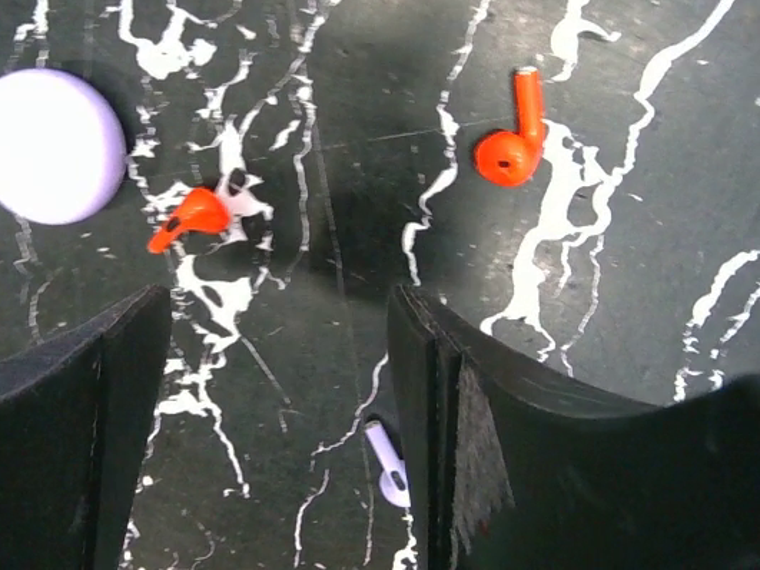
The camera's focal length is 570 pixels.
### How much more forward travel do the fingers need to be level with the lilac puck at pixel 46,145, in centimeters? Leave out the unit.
4.6

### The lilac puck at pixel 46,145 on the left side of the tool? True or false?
True

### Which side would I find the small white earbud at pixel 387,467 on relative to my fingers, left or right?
right

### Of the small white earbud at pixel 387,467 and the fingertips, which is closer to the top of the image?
The fingertips

